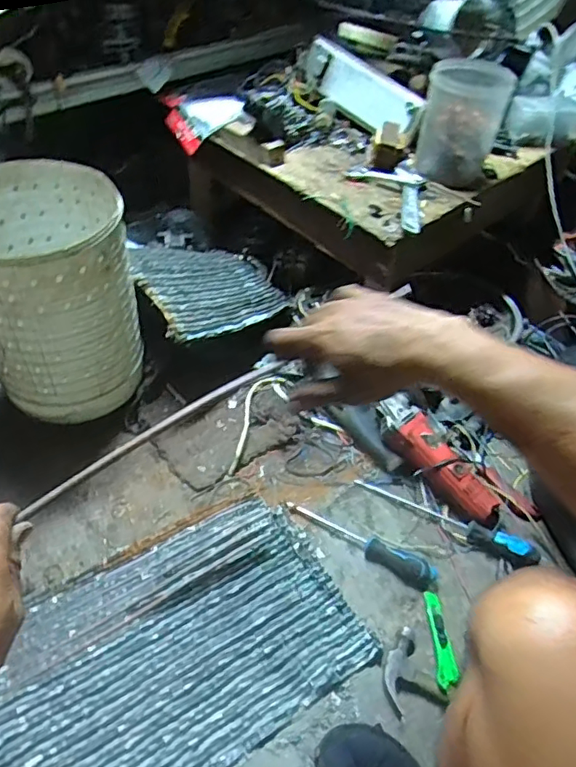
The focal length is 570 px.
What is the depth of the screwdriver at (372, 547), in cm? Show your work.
Edge pixels: (288, 502), (437, 585)
Actual size across the line of sight ~ 26.7 cm
Size in pixels = sqrt((437 - 288)**2 + (585 - 502)**2) = 171 px
Distance = focal length * actual size / size in pixels = 570 * 26.7 / 171 = 89.0 cm
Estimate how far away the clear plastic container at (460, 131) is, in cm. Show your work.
Edge pixels: (481, 59), (436, 183)
Actual size across the line of sight ~ 23.2 cm
Size in pixels = sqrt((481 - 436)**2 + (183 - 59)**2) = 132 px
Distance = focal length * actual size / size in pixels = 570 * 23.2 / 132 = 100.2 cm
